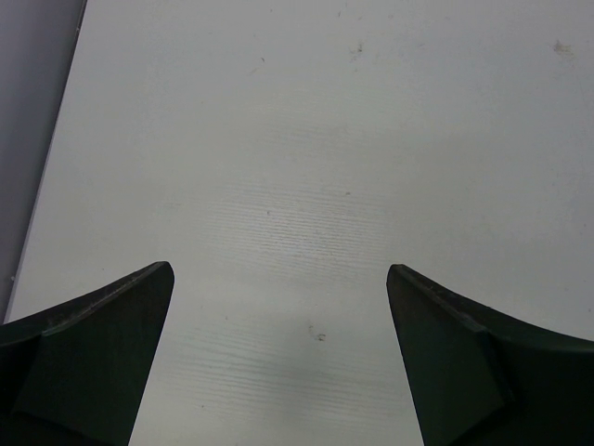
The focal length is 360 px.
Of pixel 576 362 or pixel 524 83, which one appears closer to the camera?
pixel 576 362

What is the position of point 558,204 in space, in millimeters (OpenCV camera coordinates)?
(237, -22, 320)

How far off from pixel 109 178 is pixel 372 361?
0.954 ft

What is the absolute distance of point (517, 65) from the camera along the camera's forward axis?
341 mm

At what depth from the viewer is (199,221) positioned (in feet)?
1.09

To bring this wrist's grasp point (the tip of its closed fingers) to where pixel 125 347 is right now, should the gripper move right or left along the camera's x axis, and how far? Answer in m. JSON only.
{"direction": "left", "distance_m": 0.044}

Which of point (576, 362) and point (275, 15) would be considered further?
point (275, 15)

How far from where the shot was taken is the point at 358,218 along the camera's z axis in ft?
1.07

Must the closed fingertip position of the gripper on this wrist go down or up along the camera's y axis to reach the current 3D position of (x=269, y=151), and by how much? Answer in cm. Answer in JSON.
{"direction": "up", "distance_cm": 8.9}

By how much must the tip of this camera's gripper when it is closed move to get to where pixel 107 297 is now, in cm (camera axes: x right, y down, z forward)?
(-4.6, 0.2, -4.9)

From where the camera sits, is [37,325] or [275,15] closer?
[37,325]

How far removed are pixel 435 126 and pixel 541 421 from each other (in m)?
0.31

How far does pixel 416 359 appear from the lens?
11.8 centimetres

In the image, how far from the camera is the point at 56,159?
0.35 meters

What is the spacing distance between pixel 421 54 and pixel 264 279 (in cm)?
26.1

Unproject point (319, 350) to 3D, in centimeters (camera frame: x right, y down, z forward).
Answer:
(2.3, 10.4, 31.0)

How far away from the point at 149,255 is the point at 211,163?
0.10m

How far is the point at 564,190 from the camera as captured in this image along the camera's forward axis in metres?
0.32

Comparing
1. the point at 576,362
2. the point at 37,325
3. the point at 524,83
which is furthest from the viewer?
the point at 524,83

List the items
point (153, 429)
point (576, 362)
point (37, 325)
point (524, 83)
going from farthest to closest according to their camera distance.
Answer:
1. point (524, 83)
2. point (153, 429)
3. point (37, 325)
4. point (576, 362)

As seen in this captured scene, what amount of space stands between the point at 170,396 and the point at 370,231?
225 millimetres

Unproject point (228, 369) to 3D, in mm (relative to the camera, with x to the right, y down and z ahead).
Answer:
(-55, 120, 311)

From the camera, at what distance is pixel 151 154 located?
34.2 cm

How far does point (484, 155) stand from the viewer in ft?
1.08

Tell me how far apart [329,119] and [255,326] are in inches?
7.89

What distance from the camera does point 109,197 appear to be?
33.8 centimetres

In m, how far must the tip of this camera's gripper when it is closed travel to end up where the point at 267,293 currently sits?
0.17
